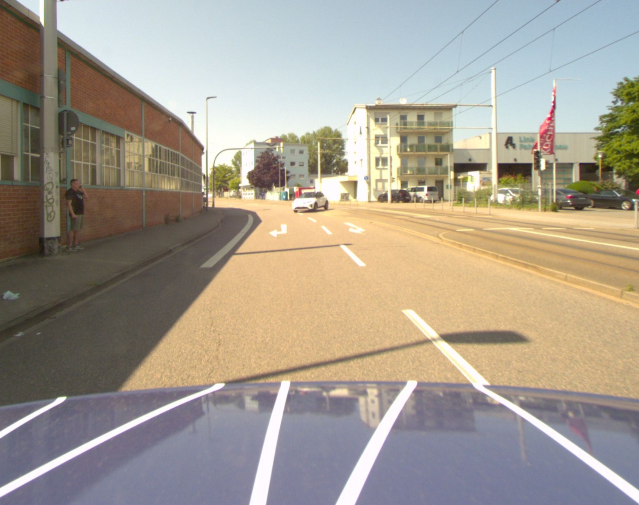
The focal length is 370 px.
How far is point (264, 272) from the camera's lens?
7.98m

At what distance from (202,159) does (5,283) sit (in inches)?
919

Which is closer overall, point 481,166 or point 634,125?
point 634,125

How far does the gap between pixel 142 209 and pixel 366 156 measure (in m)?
36.0

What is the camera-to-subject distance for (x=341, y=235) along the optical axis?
45.9ft

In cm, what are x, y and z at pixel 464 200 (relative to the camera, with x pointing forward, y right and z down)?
(3066, 1138, -431)

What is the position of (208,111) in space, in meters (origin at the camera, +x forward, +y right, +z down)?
(28.35, -9.12, -11.43)

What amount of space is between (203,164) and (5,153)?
72.2 ft

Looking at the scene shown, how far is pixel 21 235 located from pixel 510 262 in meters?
10.3

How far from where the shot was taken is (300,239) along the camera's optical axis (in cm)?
1305

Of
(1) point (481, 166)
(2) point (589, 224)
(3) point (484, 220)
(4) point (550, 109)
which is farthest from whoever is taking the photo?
(1) point (481, 166)

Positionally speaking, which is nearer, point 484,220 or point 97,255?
point 97,255

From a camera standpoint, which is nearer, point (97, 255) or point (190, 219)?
point (97, 255)

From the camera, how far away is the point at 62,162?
25.3 feet

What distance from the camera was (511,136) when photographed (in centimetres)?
4773

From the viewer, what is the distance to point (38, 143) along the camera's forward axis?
714cm

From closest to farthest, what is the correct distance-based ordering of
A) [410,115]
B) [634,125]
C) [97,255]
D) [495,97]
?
[97,255], [495,97], [634,125], [410,115]

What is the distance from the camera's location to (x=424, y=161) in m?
46.9

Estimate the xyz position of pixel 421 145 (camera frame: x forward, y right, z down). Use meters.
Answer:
(45.03, 12.10, -12.95)

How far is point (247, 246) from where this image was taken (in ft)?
38.2

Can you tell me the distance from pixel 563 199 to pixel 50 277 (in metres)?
28.1

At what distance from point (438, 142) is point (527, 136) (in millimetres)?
11370

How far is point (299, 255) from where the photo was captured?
997 centimetres
